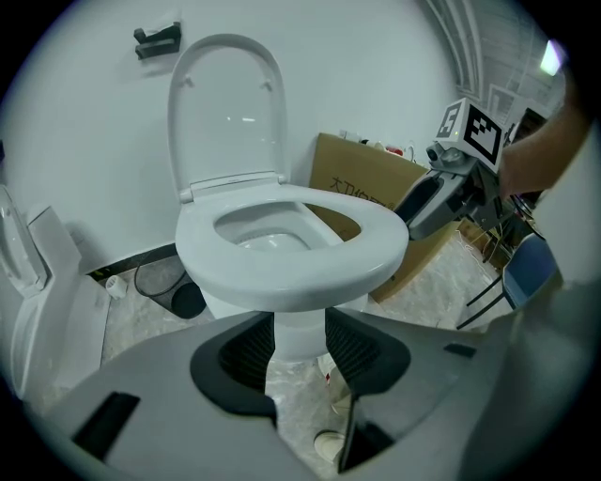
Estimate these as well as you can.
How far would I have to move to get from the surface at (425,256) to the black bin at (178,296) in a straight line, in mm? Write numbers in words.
one thousand one hundred thirty-nine millimetres
